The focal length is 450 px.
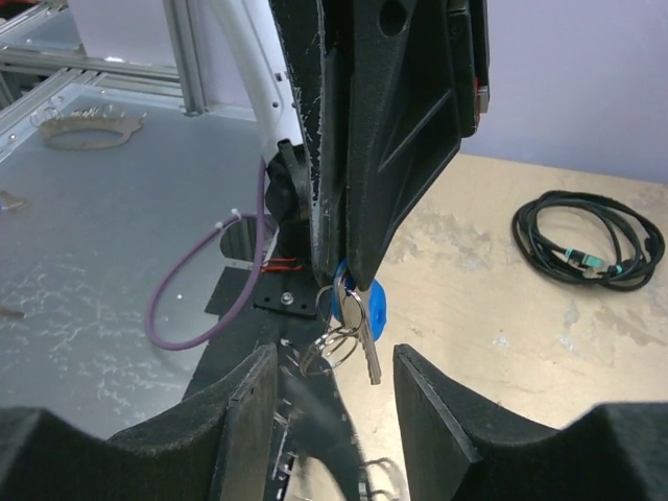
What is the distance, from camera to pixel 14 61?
981 millimetres

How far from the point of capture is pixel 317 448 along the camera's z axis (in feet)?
1.285

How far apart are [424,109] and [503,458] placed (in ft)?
0.437

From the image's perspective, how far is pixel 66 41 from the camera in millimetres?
1031

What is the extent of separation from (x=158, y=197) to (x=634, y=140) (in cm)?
68.5

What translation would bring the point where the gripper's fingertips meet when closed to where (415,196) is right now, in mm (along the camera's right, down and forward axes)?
(29, -57, 17)

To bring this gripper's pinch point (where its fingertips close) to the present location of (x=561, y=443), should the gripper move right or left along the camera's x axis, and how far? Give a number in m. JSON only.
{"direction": "right", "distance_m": 0.020}

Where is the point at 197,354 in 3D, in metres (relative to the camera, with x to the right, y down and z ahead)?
(-0.133, 0.102, 0.444)

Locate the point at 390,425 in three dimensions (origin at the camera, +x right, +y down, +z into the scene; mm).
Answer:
(52, 158, 405)

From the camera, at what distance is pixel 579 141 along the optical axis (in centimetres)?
67.5

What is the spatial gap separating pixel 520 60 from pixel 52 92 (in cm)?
75.6

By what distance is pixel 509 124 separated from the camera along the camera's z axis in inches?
26.87

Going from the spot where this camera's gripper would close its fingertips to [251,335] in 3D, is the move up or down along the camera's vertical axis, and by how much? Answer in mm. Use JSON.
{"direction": "down", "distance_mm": 49}

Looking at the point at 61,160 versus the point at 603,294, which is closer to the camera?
the point at 603,294

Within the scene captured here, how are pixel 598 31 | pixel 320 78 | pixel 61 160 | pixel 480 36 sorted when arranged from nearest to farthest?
pixel 320 78
pixel 480 36
pixel 598 31
pixel 61 160

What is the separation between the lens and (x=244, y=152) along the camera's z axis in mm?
677

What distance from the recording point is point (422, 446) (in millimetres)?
94

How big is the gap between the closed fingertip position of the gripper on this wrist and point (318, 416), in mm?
288

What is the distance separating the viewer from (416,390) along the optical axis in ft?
0.321

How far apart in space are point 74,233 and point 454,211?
0.483 meters

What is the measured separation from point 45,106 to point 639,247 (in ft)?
2.928

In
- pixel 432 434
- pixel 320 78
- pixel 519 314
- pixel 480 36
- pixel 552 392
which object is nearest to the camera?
pixel 432 434

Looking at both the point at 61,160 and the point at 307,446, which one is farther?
the point at 61,160

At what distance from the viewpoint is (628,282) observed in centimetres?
52.5

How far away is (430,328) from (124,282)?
33.8cm

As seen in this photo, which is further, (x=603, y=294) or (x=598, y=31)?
(x=598, y=31)

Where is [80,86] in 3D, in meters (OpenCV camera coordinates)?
(-0.445, -0.289, 0.802)
